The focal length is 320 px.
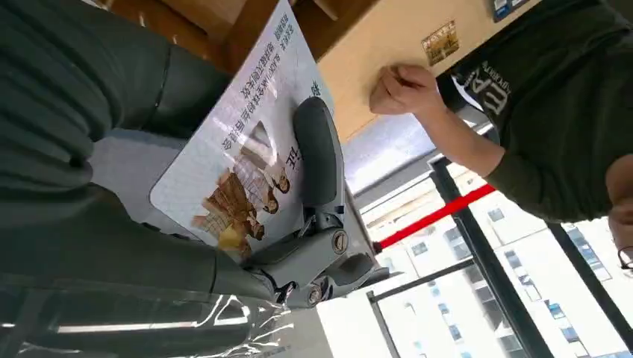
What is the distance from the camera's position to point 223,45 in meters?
0.292

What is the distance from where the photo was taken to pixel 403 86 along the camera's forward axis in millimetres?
550

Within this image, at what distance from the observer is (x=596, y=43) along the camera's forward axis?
23.36 inches

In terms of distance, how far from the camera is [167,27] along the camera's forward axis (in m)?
0.253

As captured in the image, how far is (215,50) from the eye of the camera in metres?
0.286

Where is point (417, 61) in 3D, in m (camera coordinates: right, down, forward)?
(0.173, -0.206, 0.553)

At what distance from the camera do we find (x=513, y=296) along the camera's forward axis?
9.116 feet

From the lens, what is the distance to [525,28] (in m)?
0.667

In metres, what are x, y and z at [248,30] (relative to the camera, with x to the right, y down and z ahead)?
(-0.056, -0.124, 0.265)

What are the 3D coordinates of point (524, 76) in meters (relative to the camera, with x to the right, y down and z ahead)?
(0.428, -0.217, 0.661)

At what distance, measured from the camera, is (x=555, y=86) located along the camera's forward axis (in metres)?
0.623

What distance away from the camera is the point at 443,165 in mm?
3327
